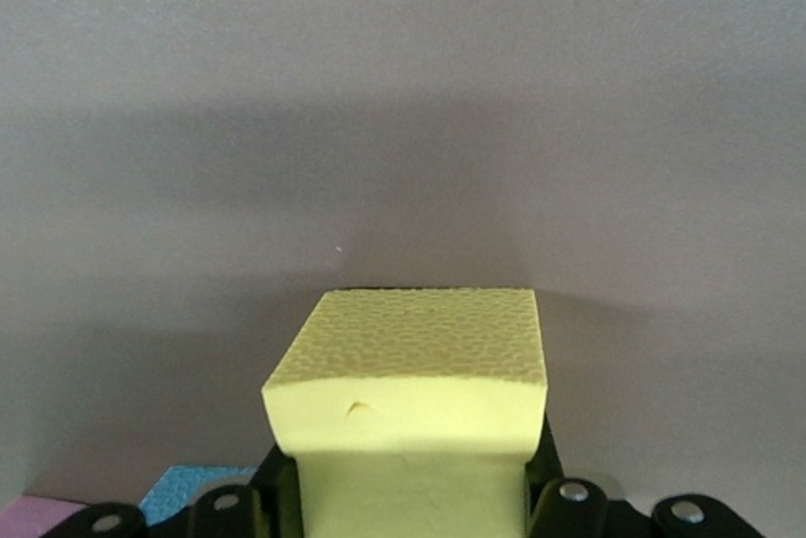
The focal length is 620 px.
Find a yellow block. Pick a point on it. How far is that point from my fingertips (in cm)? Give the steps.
Where the fingertips would meet: pixel (419, 437), depth ≈ 16.4 cm
Yellow block: pixel (403, 400), depth ≈ 12.5 cm
Forward = object depth - fingertip depth = 12.5 - 16.4 = -3.9 cm
Right of the fingertips ≈ -0.1 cm
Down from the fingertips ≈ -2.2 cm
Straight-line distance = √(forward² + right² + down²) = √((-3.9)² + (-0.1)² + (-2.2)²) = 4.5 cm
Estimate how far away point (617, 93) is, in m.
0.160
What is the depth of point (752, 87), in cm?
15.6
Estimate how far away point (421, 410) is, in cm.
12.5
